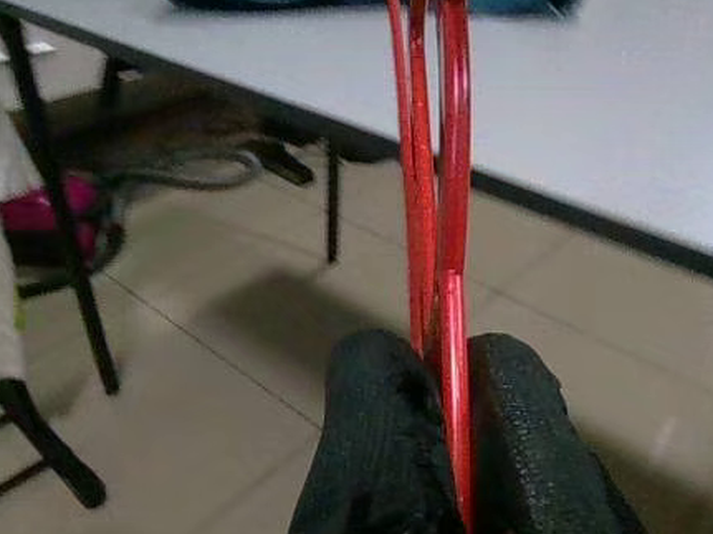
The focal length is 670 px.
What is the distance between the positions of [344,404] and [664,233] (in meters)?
0.306

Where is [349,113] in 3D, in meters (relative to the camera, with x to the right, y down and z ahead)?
(-0.004, -0.103, 0.459)

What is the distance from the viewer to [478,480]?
67mm

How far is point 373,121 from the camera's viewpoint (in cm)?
44.6

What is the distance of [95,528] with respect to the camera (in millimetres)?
964

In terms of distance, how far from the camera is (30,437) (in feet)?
3.402

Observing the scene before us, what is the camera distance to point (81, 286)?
42.74 inches

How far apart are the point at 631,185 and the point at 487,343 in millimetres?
328

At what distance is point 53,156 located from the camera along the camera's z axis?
0.938 metres

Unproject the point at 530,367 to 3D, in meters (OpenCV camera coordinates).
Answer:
(0.021, 0.012, 0.078)

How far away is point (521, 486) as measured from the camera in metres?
0.061

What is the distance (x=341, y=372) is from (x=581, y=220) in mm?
315

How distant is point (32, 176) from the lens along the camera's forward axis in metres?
0.820

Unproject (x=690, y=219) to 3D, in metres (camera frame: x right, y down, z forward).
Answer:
(0.175, -0.025, 0.343)

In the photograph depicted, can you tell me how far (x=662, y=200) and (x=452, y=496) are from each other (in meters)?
0.342

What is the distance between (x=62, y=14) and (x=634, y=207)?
586mm

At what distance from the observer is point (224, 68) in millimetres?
537
